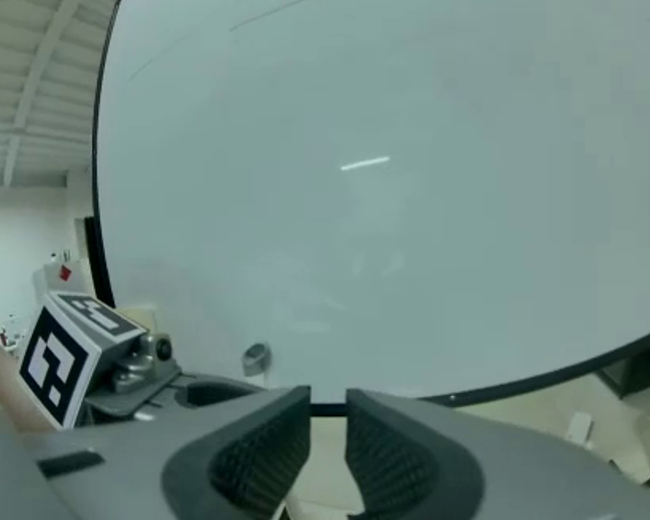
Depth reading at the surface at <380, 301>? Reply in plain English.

About 0.210 m from the camera.

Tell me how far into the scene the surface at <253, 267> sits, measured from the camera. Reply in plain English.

Close to 0.240 m.

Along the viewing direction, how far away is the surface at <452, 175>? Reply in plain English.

It's 0.182 m away.

